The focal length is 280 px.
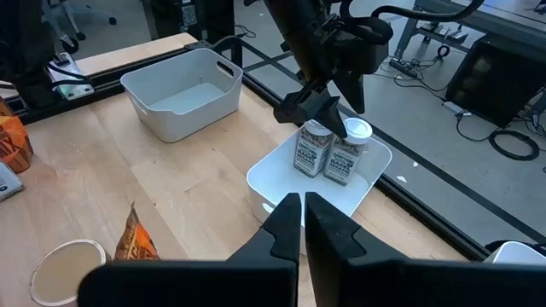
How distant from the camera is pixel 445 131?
191.5 centimetres

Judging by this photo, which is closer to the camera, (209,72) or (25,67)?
(25,67)

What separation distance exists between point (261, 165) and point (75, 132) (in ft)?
1.200

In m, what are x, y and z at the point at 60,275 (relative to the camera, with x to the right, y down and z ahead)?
(-0.187, 0.106, 0.239)

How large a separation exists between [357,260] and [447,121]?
91.05 inches

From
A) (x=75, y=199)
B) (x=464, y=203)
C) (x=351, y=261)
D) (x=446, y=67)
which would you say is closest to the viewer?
(x=351, y=261)

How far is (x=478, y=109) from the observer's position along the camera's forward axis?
2.042 m

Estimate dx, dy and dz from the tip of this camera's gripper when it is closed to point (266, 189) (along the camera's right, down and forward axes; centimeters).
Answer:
(-2.3, 3.7, 33.6)

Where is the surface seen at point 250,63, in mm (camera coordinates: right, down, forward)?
(-210, -801, 2409)

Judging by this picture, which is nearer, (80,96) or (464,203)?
(80,96)

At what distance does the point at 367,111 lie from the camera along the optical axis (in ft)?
6.605

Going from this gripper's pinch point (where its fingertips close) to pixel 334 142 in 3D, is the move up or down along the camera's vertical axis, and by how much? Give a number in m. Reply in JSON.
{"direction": "up", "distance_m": 0.037}

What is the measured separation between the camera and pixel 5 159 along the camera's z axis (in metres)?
0.406

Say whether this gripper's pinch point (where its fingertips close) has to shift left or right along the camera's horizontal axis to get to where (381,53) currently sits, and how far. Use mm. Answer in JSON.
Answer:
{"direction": "right", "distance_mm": 108}

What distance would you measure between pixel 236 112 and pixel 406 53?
261.6 centimetres

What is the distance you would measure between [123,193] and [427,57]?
293.6cm

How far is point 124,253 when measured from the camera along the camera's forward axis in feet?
0.862

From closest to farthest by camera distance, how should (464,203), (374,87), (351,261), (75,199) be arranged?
(351,261) → (75,199) → (464,203) → (374,87)

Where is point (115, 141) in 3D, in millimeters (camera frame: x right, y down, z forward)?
(-286, -26, 495)

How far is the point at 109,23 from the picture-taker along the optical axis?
2757mm

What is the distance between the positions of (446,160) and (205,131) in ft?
5.573

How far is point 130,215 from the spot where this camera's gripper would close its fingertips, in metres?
0.232

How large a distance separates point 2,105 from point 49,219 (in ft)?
0.574

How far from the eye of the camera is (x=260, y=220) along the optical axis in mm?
406

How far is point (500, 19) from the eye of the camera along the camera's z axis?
6.151ft

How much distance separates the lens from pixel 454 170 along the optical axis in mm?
1659
